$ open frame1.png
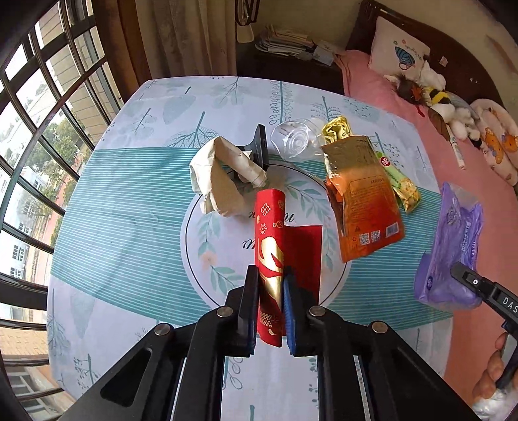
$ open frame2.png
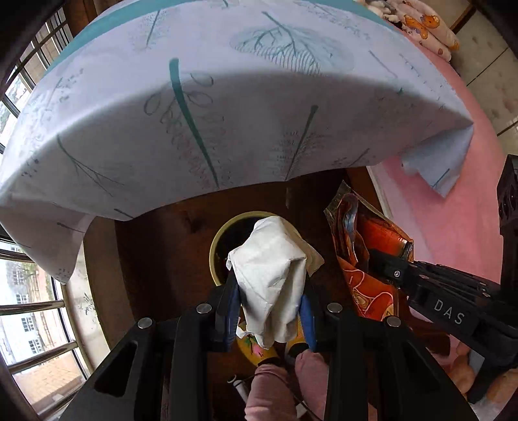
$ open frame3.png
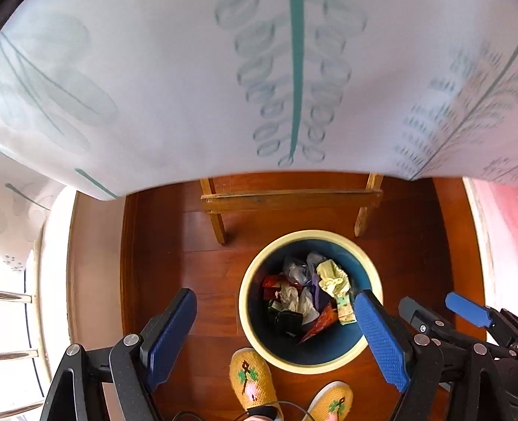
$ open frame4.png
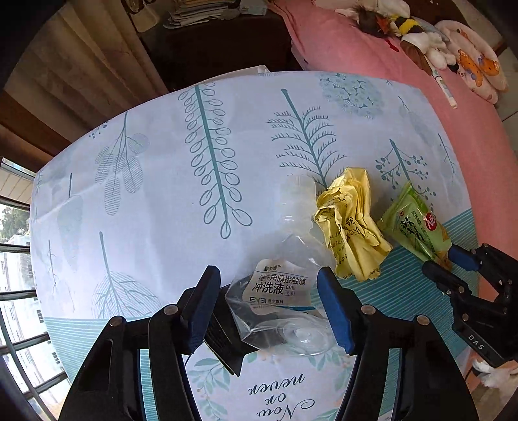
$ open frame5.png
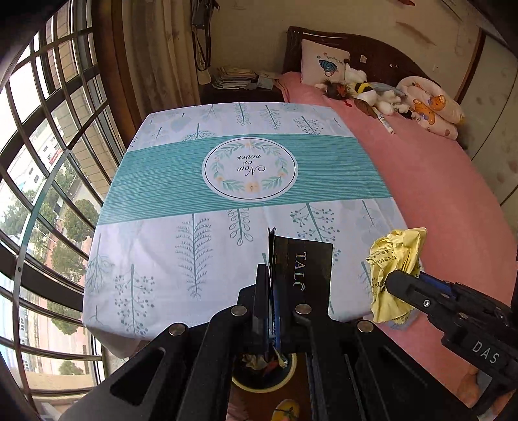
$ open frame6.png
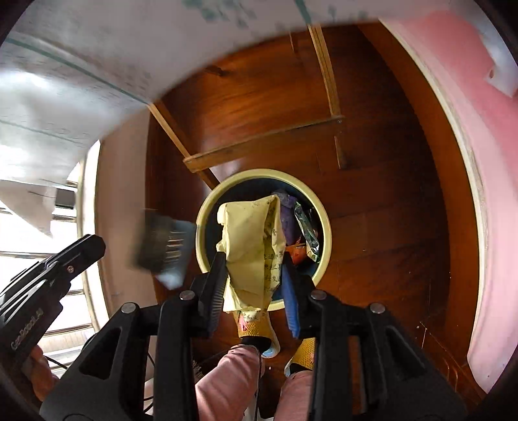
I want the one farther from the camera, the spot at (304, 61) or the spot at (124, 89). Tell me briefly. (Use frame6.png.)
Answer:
The spot at (304, 61) is the farther one.
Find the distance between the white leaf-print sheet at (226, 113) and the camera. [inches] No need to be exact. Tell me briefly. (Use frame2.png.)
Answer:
That's 4 inches.
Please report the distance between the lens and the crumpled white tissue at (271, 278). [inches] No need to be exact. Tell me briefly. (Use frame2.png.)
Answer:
Maybe 4 inches.
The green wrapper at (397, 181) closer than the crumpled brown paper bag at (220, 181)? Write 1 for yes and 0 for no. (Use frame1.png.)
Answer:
0
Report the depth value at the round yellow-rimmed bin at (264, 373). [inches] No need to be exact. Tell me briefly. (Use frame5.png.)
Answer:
The depth is 24 inches.
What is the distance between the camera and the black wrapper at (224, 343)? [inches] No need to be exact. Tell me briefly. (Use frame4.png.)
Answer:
4 inches.
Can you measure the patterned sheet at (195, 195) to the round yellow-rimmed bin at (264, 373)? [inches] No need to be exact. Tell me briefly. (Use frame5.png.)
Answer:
Around 28 inches, point to point.
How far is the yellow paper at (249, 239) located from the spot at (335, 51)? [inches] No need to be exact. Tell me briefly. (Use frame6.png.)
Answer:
Straight line: 32 inches.
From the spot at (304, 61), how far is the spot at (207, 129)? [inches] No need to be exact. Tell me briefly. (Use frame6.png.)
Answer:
It's about 18 inches.
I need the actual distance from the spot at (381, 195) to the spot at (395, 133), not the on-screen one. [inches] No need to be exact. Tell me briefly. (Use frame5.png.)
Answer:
approx 32 inches
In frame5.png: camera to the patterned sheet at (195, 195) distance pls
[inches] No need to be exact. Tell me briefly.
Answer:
About 14 inches from the camera.
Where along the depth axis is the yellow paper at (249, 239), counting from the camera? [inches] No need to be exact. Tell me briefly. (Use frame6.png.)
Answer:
Its depth is about 5 inches.
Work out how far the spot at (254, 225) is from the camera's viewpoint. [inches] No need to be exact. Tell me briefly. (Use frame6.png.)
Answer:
That's 5 inches.
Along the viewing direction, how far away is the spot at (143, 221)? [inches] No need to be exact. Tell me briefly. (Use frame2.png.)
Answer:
Depth: 28 inches.
